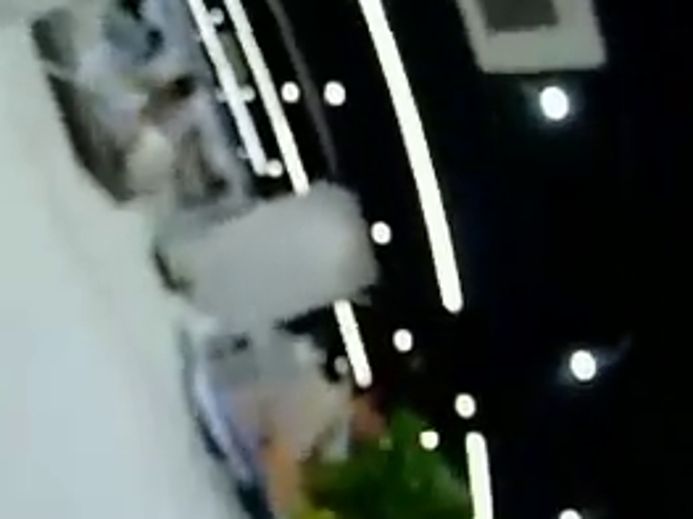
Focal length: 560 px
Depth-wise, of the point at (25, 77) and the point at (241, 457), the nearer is the point at (25, 77).
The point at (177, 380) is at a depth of 23.4 inches.
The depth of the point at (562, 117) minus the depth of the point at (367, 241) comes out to -130.4 inches.
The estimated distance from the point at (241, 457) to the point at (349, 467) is 5.0 inches.
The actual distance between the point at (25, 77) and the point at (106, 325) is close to 9.5 inches.
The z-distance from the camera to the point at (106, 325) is 14.7 inches.
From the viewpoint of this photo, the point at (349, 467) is 24.5 inches away.
